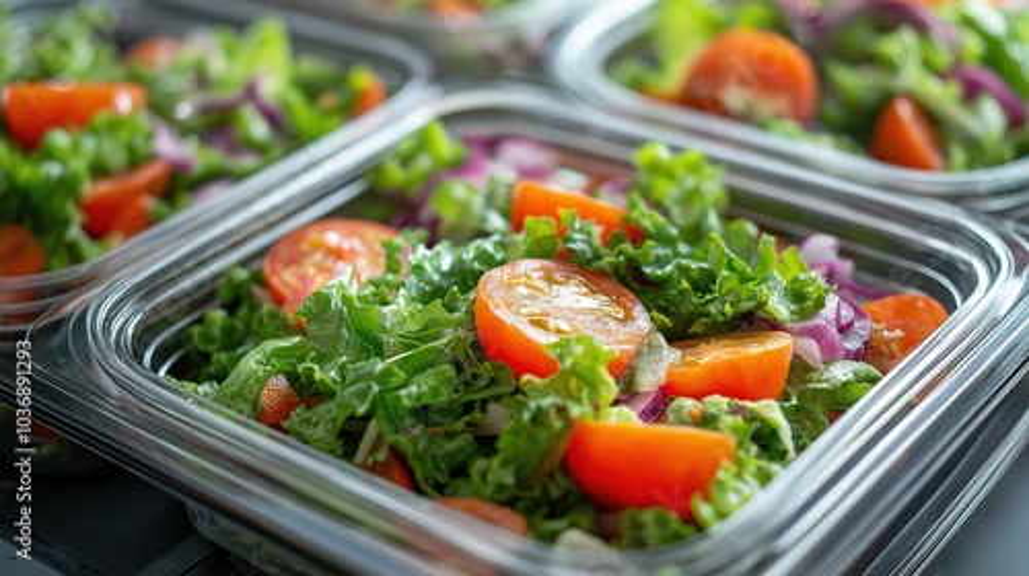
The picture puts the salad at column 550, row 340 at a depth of three hundred eighty-five millimetres.
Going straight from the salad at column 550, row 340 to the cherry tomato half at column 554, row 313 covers thirteen millimetres.
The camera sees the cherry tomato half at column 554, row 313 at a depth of three hundred ninety-seven millimetres.
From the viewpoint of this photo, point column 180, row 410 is three hundred eighty-seven millimetres away.
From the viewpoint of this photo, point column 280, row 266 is four hundred fifty-six millimetres away.
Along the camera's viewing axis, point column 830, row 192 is four hundred seventy-seven millimetres out.
